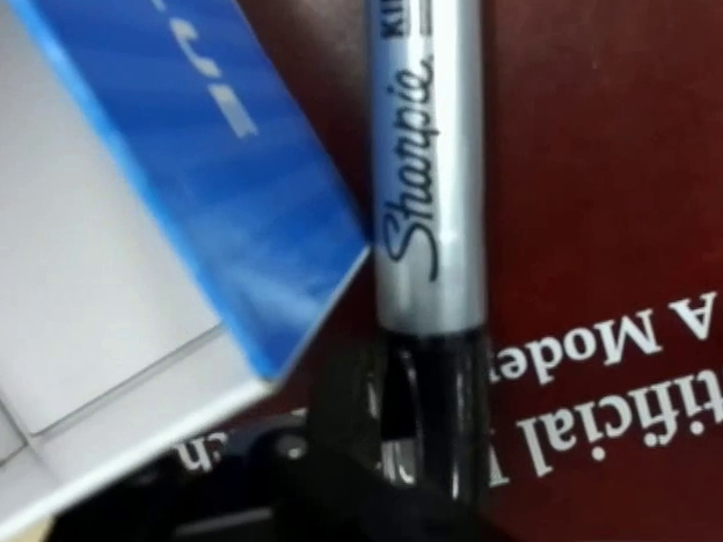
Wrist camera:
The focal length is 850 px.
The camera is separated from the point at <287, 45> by 0.173 meters.
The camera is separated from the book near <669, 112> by 0.161 meters.
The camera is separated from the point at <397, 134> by 0.156 meters.
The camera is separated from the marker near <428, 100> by 0.153 meters.
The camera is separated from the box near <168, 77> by 0.109 meters.
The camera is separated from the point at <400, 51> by 0.154 meters.
